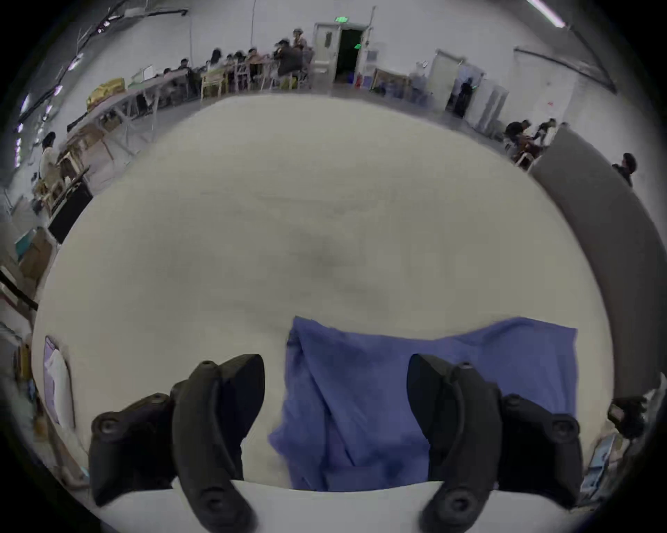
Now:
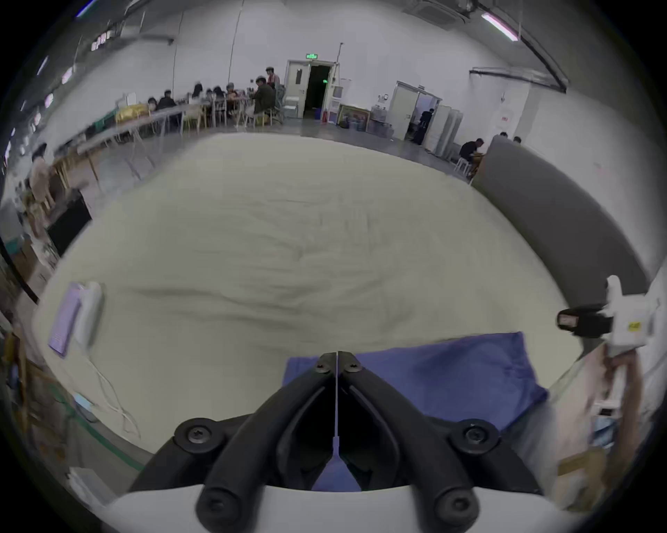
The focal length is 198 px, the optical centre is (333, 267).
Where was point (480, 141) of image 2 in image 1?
[527, 122]
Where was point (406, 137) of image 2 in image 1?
[447, 108]
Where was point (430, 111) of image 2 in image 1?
[470, 84]
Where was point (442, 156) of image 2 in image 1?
[484, 132]
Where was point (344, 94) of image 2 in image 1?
[379, 58]
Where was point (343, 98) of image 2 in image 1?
[378, 62]
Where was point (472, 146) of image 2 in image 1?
[518, 127]
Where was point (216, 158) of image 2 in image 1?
[208, 129]
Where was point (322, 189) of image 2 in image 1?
[356, 178]
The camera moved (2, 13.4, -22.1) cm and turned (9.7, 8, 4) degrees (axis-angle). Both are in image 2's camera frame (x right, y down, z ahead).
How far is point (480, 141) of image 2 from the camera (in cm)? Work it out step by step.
In image 1: (527, 122)
Lens distortion: too large to triangulate
Depth by eye: about 355.4 cm
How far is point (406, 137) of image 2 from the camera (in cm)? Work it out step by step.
In image 1: (447, 108)
Lens distortion: too large to triangulate
Depth by eye: about 612.6 cm
